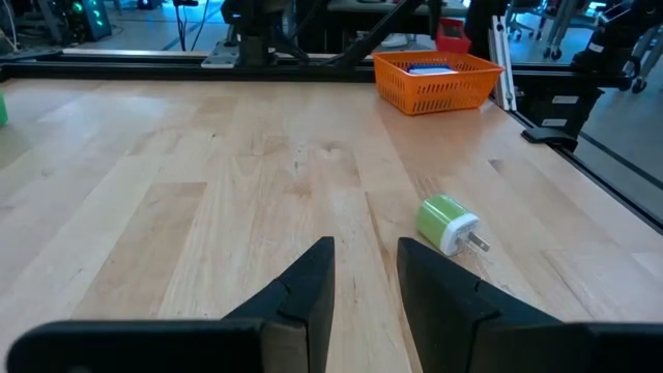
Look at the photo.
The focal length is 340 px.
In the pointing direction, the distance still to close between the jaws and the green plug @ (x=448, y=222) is 10.8 centimetres.
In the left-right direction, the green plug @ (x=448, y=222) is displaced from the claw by 6.6 centimetres right.
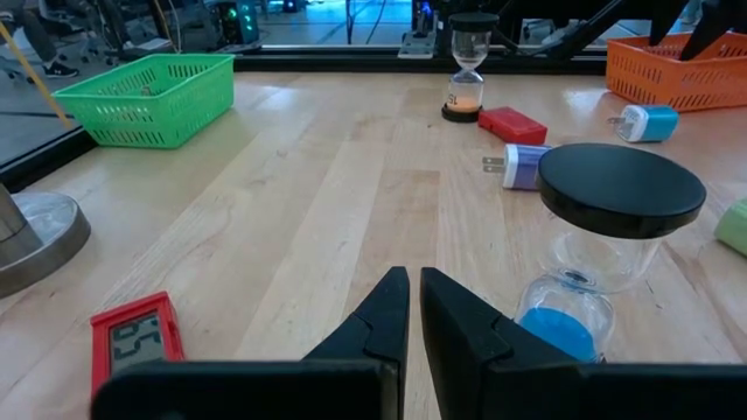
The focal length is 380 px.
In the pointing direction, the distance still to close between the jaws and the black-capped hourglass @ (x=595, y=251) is 1.5 centimetres.
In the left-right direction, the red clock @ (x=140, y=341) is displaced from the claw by 12.1 centimetres left.
